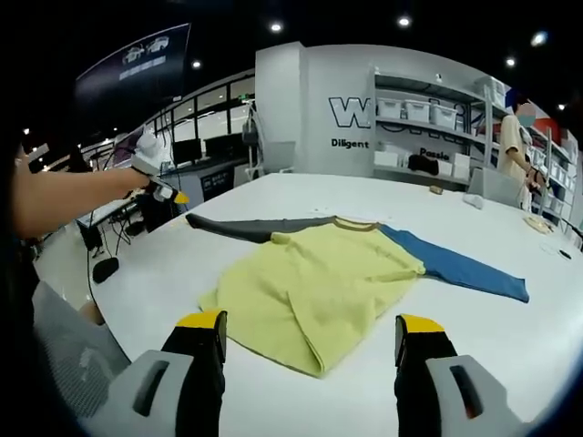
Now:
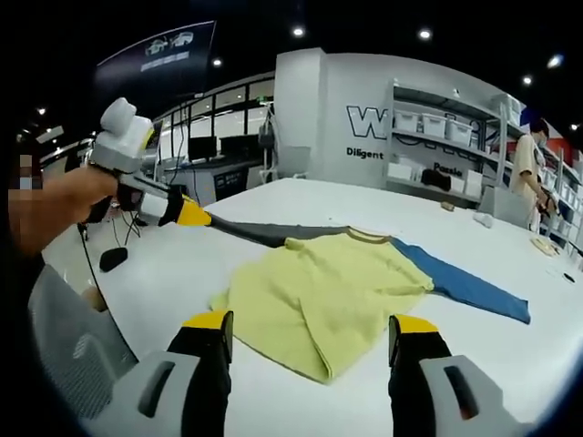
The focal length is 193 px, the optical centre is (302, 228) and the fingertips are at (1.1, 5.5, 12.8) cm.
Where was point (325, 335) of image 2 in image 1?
[315, 327]
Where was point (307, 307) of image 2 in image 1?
[295, 300]
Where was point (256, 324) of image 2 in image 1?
[246, 321]
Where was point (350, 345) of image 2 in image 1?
[340, 336]
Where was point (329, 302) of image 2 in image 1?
[317, 294]
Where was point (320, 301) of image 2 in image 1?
[308, 294]
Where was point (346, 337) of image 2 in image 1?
[336, 328]
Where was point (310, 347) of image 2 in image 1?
[300, 341]
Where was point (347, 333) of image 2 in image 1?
[337, 324]
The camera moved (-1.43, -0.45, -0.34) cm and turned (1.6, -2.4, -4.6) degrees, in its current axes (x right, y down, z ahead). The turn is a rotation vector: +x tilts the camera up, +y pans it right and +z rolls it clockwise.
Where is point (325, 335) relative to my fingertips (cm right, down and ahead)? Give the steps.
Match in image 1: (315, 327)
Lens distortion: too large to triangulate
Depth by eye ≈ 22.1 cm
Right of the camera ≈ 2.9 cm
Down from the camera ≈ 13.8 cm
From the fingertips = (right, down, depth) − fingertips = (2.9, 13.8, 22.1) − (1.1, 5.5, 12.8) = (1.8, 8.3, 9.3) cm
Would closing now pinch that exact spot? no
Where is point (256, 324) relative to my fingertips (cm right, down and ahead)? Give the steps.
Match in image 1: (246, 321)
Lens distortion: too large to triangulate
Depth by eye ≈ 23.7 cm
Right of the camera ≈ -6.4 cm
Down from the camera ≈ 13.2 cm
From the fingertips = (right, down, depth) − fingertips = (-6.4, 13.2, 23.7) − (1.1, 5.5, 12.8) = (-7.5, 7.7, 10.9) cm
Would closing now pinch that exact spot? no
